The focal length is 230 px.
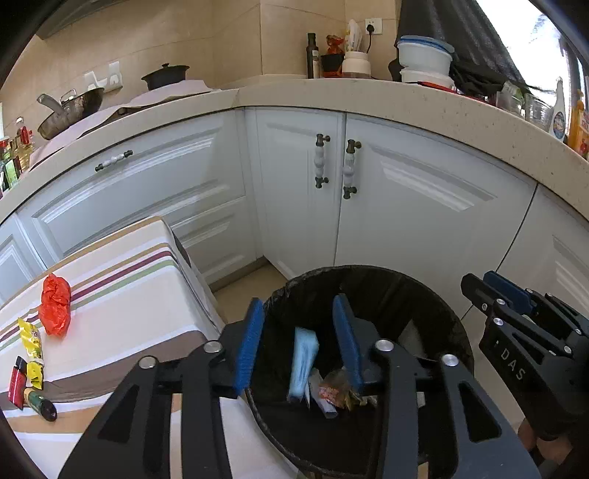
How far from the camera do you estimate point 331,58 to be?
64.1cm

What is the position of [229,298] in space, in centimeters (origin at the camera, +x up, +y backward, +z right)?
(-21.3, -90.8, -28.8)

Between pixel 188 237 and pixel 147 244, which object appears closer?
pixel 147 244

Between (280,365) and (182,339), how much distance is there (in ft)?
0.58

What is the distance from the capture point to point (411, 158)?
0.30m

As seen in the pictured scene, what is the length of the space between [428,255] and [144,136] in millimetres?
719

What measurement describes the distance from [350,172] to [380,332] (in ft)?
0.91

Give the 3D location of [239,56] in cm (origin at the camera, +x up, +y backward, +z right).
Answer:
(77.1, -64.7, -23.7)

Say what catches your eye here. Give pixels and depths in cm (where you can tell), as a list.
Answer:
- small dark green tube (40,403)
- striped tablecloth (122,294): 18.5 cm
- crumpled red wrapper (55,306)
- red lighter (16,383)
- yellow wrapper (31,346)
- light blue sachet (303,359)

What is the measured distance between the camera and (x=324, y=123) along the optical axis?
0.40m

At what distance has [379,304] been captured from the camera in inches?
12.22

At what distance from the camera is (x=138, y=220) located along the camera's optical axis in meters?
0.56

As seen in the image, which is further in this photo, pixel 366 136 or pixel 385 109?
pixel 366 136

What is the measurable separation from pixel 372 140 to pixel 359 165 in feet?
0.20

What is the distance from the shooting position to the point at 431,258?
34.5 cm

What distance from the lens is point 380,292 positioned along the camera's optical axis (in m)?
0.30

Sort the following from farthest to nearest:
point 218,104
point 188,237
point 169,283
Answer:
point 188,237 → point 218,104 → point 169,283

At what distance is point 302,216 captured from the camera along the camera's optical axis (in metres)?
0.61
